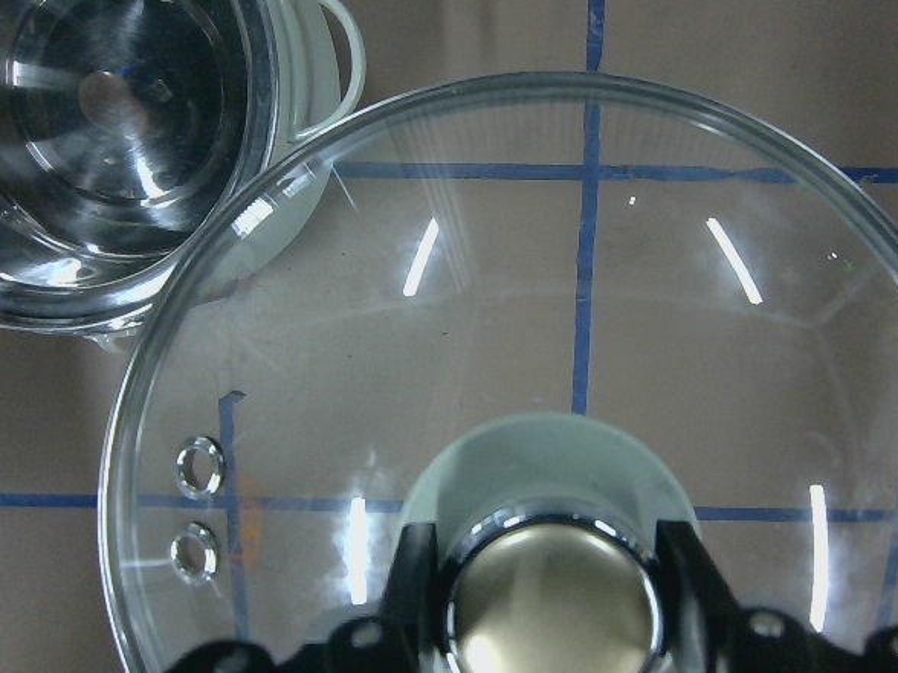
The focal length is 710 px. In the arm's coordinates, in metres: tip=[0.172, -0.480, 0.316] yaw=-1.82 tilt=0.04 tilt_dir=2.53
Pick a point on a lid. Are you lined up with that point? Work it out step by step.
Lid: at (530, 246)
Where the gripper would land: (544, 562)
Offset right in the image ≈ 0.009 m
Offset up in the image ≈ 0.051 m
Image right, in the arm's axes = (cos(yaw), sin(yaw)) = (cos(-1.82), sin(-1.82)) = (-0.247, -0.969)
Image up, in the arm's axes = (-sin(yaw), cos(yaw)) = (0.969, -0.247)
Move = offset right × image right + offset up × image up = 0.009 × (-0.247, -0.969) + 0.051 × (0.969, -0.247) = (0.047, -0.021) m
Target = tip + move = (0.172, -0.480) + (0.047, -0.021) = (0.219, -0.501) m
Length of the move = √(0.047² + (-0.021)²) = 0.051 m
Lined up (within 0.02 m)? 0.051 ≥ 0.02, so no
